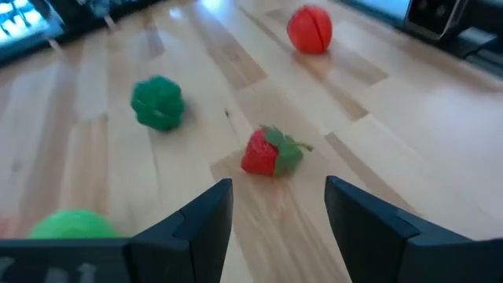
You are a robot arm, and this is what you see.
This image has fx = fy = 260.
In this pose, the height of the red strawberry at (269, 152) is 3.0 centimeters.
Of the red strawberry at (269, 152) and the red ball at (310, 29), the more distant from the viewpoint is the red ball.
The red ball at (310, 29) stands 4.1 centimeters high.
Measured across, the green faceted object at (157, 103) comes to 4.2 centimeters.
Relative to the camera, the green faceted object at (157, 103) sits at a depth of 22.3 centimeters.
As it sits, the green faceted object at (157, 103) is 4.5 centimeters tall.
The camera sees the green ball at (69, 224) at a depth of 15.0 centimeters.
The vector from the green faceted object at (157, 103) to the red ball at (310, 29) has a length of 16.4 centimeters.
